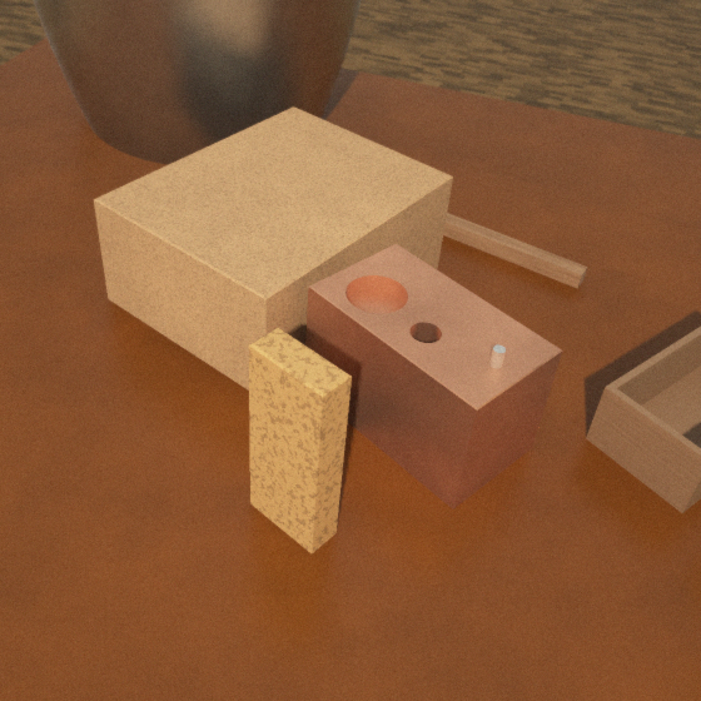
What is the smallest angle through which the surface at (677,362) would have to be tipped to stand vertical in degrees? 0
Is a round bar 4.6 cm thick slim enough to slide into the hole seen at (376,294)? No.
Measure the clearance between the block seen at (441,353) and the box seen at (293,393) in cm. 4.4
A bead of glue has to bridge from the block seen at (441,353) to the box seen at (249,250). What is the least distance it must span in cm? 0.6
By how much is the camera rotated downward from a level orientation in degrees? 41
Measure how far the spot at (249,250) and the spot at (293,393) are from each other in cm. 10.7
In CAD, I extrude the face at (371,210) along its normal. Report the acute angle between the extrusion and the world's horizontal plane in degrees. 90
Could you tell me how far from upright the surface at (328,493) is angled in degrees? 0
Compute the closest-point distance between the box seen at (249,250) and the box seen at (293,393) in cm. 4.8
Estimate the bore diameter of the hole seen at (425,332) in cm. 1.3
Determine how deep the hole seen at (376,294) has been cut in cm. 0.7
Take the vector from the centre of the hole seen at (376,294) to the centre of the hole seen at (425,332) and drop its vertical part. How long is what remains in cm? 3.0
